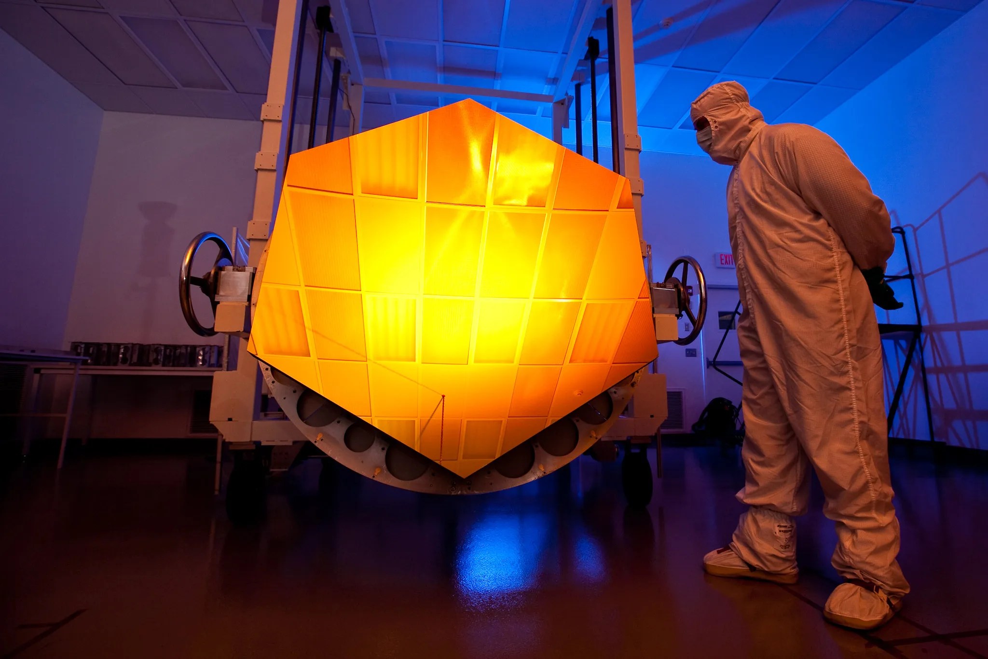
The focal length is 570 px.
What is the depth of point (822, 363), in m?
1.648
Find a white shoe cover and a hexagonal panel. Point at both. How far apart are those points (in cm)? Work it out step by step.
White shoe cover: at (742, 568), depth ≈ 177.3 cm
Hexagonal panel: at (453, 281), depth ≈ 189.3 cm
Difference in the image plane ≈ 127.1 cm
Depth difference = 189.3 - 177.3 = 12.0 cm
Distance = √(difference in the image plane² + depth difference²) = √(127.1² + 12.0²) = 127.7 cm
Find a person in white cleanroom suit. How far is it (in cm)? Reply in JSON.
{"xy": [805, 355], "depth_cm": 167.0}
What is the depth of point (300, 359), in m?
1.865
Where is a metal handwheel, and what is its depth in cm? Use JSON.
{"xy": [202, 281], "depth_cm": 208.4}
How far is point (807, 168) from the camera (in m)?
1.697
